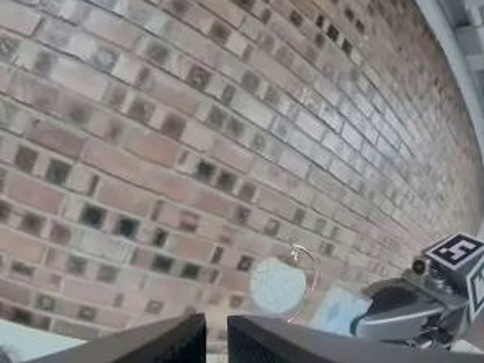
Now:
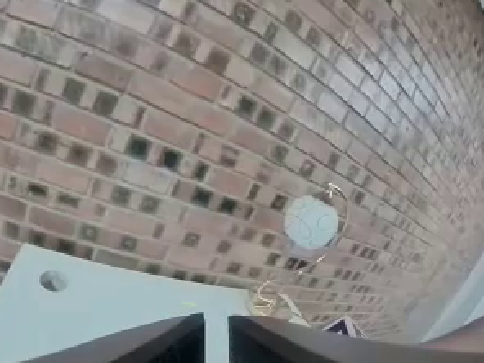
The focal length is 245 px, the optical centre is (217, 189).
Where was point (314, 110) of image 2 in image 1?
[276, 168]
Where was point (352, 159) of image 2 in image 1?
[318, 213]
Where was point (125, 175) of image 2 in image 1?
[80, 245]
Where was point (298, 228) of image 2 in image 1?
[263, 294]
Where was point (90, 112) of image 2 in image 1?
[43, 180]
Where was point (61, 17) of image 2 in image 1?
[14, 82]
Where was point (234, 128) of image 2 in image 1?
[193, 193]
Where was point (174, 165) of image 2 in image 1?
[131, 234]
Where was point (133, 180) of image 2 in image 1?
[88, 249]
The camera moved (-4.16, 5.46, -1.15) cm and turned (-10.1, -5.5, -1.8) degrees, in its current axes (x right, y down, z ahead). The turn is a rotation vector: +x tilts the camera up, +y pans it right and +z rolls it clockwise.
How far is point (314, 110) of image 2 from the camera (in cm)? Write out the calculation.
In image 1: (276, 168)
Lens distortion: too large to triangulate
Depth by eye ≈ 62.5 cm
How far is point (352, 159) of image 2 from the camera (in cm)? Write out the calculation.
In image 1: (318, 213)
Lens distortion: too large to triangulate
Depth by eye ≈ 73.1 cm
